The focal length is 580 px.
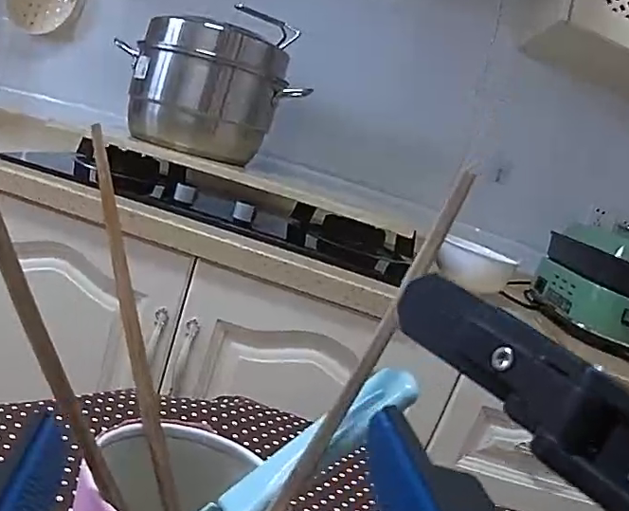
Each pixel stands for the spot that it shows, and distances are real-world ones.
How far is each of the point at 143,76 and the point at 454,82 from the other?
0.711 m

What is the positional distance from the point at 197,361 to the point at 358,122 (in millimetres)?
732

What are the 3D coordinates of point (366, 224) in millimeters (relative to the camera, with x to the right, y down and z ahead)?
(93, -56, 1043)

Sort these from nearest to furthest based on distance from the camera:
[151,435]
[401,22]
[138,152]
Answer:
[151,435], [138,152], [401,22]

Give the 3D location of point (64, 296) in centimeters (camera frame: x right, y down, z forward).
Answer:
(-38.0, 6.2, 83.3)

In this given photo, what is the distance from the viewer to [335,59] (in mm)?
1313

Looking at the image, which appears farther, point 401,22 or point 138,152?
point 401,22

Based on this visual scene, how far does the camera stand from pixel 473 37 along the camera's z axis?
1277 mm

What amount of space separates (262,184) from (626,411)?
0.873 m

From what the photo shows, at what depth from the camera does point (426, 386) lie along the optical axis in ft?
2.661

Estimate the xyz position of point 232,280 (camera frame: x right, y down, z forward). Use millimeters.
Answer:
(-114, 34, 809)

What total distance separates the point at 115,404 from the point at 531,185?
1.147m

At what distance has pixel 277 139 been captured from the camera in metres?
1.351

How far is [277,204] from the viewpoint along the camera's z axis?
3.550 feet

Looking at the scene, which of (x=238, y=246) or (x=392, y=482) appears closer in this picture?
(x=392, y=482)

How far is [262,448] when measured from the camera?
1.479ft

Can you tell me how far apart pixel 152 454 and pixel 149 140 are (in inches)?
33.89

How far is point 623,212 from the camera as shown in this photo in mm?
1307

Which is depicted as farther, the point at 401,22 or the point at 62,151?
the point at 401,22

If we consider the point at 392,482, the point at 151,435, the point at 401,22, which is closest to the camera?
the point at 392,482

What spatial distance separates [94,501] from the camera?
0.176m

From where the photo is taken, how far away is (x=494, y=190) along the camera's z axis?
1326mm

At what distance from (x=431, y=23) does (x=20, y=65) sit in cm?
106.5
